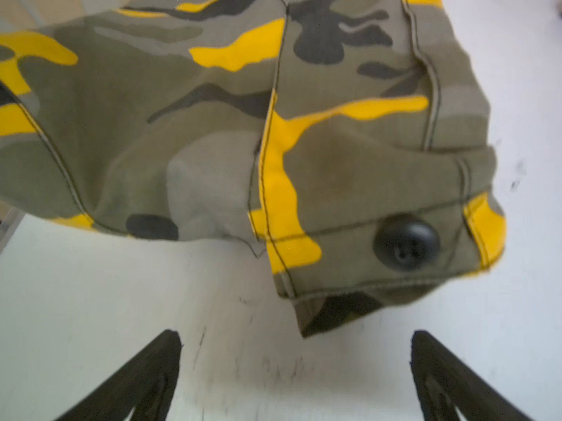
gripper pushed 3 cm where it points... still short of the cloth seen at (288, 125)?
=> Yep.
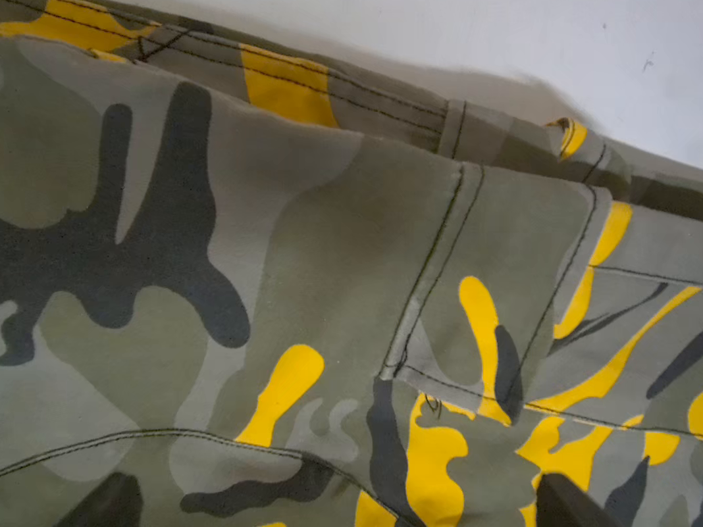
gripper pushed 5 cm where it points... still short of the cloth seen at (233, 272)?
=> Yep.
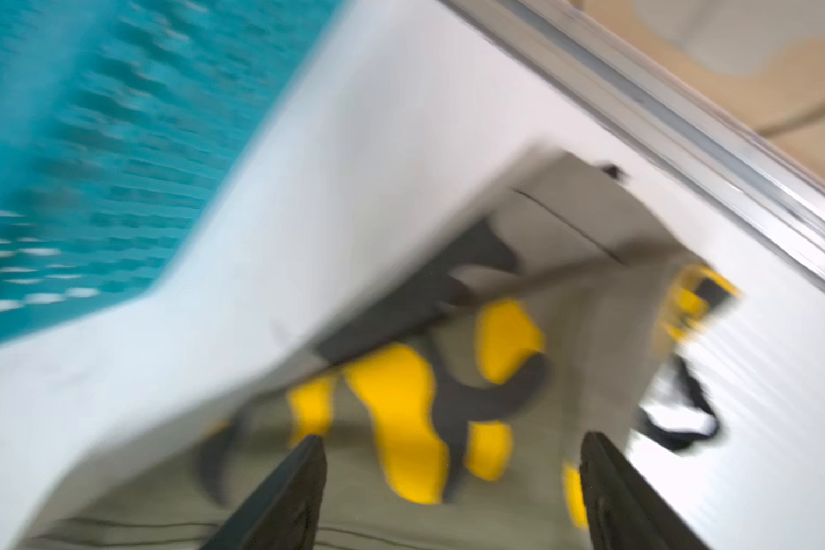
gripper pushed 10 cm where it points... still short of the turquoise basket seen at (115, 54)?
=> Nope.
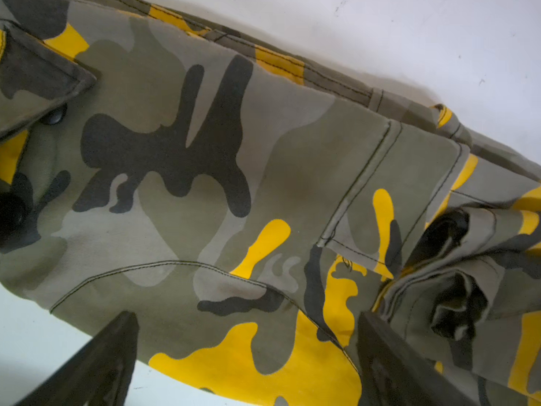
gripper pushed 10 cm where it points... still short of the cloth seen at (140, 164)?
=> Nope.
